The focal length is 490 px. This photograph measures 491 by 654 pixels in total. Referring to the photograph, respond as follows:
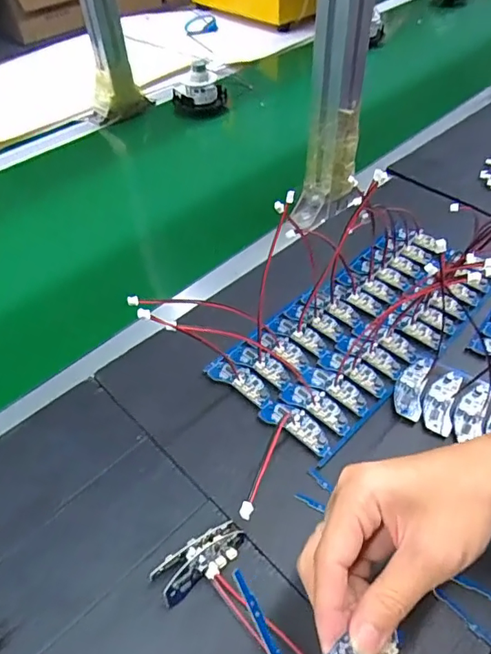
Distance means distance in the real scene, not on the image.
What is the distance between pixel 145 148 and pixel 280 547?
29.88 inches

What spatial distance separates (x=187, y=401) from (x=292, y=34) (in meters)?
1.060

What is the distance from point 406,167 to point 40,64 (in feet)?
3.434

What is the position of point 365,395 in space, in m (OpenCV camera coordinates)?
(0.105, 0.060, 0.427)

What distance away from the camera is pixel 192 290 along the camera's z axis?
22.09 inches

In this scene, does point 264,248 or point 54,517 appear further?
point 264,248

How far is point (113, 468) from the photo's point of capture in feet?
1.294

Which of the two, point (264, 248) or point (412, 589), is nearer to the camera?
point (412, 589)

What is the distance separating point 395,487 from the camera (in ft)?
0.816

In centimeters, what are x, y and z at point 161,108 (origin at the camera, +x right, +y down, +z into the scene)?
(-14.7, -38.6, 87.0)

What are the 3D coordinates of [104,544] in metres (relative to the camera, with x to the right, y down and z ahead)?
(-0.101, 0.157, 0.354)

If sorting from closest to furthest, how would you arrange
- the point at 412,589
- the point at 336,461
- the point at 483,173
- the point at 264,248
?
the point at 412,589, the point at 336,461, the point at 264,248, the point at 483,173

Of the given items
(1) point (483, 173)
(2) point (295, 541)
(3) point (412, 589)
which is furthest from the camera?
(1) point (483, 173)

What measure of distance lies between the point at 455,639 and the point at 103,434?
0.973ft

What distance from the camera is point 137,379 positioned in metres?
0.461

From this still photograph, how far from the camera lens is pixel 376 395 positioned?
42.8 cm

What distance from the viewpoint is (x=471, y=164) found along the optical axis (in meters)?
0.687

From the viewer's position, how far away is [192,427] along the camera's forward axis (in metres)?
0.421

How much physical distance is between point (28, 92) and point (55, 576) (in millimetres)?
1298

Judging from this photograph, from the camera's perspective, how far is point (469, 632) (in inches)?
12.21

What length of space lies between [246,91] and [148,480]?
73.5 centimetres

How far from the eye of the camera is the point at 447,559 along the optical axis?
23.4cm

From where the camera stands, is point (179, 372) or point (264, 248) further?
point (264, 248)
